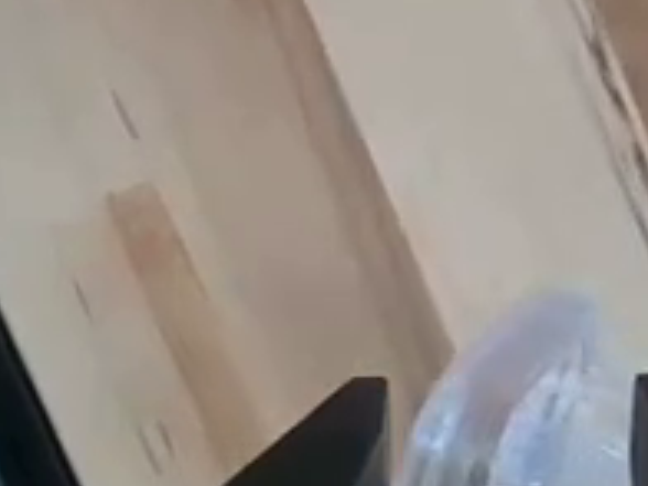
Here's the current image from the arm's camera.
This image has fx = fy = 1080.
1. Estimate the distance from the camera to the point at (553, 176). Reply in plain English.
The point at (553, 176) has a depth from the camera of 162 millimetres.
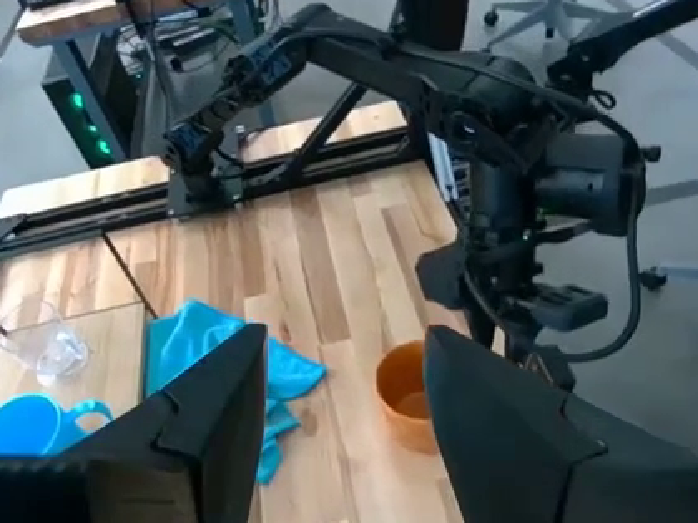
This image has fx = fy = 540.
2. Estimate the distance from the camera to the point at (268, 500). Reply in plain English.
The point at (268, 500) has a depth from the camera of 567 millimetres.
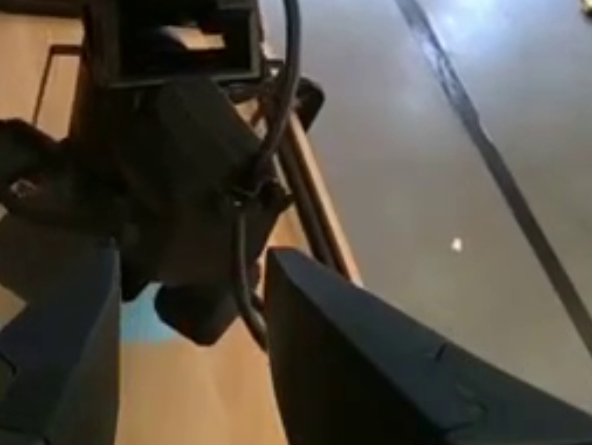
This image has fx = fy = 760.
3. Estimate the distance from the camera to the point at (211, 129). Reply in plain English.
The point at (211, 129) has a depth from the camera of 358 millimetres.
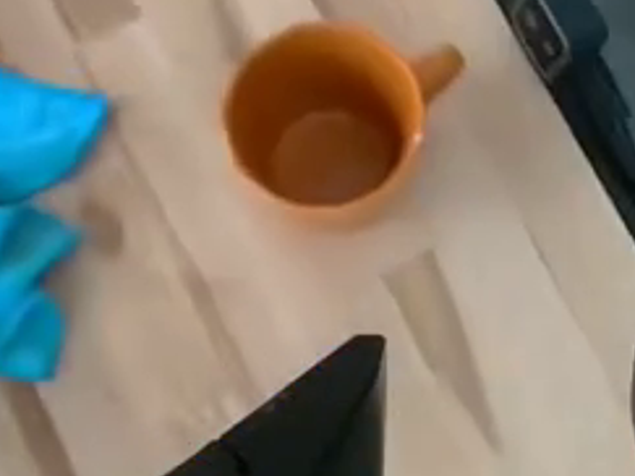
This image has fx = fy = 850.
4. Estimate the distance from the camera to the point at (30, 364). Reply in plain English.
The point at (30, 364) has a depth from the camera of 461 millimetres.
